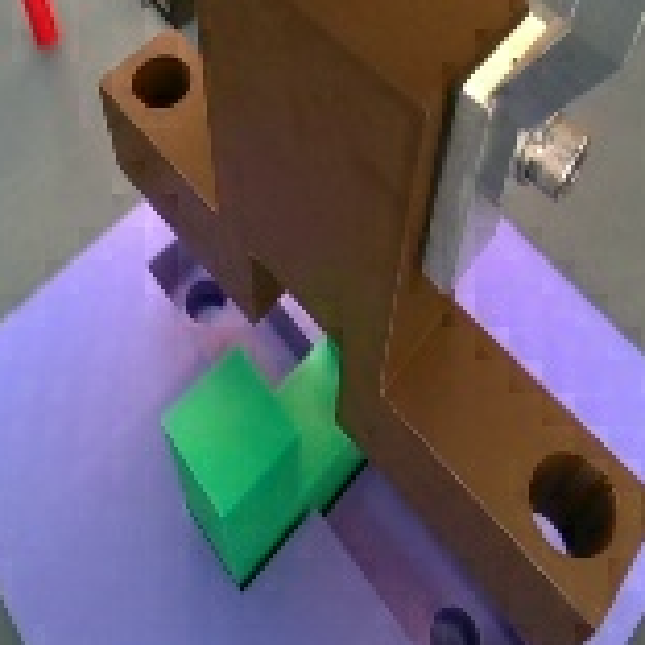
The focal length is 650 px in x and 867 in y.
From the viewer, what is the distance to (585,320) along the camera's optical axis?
0.901 feet

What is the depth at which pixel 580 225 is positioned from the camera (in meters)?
0.361

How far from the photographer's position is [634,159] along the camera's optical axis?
381 millimetres

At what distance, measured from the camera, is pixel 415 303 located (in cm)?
16.0

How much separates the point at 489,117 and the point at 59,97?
1.134ft

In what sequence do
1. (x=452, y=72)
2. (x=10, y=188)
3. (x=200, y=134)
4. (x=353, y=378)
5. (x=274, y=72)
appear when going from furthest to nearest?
1. (x=10, y=188)
2. (x=200, y=134)
3. (x=353, y=378)
4. (x=274, y=72)
5. (x=452, y=72)

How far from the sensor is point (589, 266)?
1.149 ft

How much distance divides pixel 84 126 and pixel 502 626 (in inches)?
11.90

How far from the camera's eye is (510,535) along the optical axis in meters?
0.161

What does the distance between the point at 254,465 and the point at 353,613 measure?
0.214 feet

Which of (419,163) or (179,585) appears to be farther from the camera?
(179,585)

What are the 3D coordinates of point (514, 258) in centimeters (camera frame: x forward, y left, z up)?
(28.6, -8.4, 2.1)

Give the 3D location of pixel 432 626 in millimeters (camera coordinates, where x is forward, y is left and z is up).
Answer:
(254, -42, -87)

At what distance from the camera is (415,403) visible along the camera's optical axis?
0.571 feet

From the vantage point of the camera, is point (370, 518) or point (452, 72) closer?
point (452, 72)

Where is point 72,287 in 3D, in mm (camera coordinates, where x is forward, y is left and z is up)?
(273, 107, 11)

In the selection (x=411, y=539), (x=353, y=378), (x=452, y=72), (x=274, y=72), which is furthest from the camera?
(x=411, y=539)

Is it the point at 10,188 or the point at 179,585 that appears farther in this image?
the point at 10,188

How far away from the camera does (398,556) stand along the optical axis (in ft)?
0.839

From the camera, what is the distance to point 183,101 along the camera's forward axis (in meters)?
0.217

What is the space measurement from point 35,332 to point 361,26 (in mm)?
196

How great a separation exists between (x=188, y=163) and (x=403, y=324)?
0.087 m

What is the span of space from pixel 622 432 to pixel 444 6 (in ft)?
0.585
